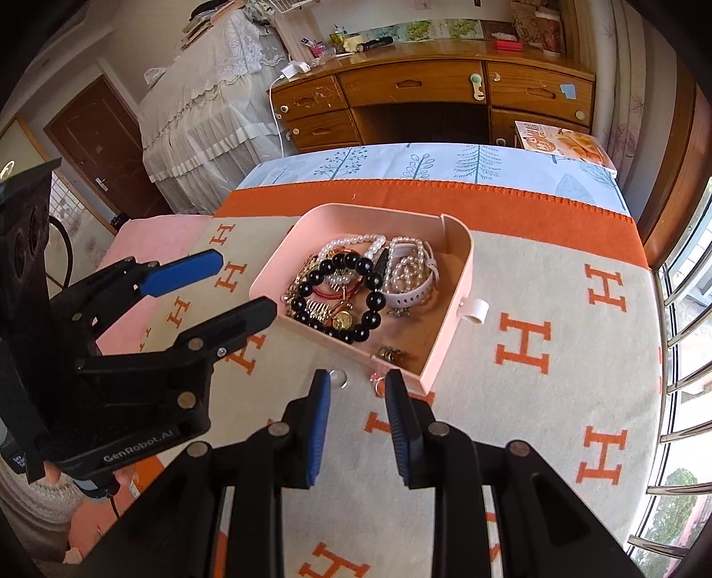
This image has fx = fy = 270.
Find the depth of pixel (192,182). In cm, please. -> 139.1
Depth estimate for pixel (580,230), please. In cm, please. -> 20.6
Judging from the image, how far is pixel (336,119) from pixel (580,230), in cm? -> 97.9
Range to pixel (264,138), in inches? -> 40.0
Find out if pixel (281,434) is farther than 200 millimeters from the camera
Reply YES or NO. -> NO
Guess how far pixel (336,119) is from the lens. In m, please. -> 0.873
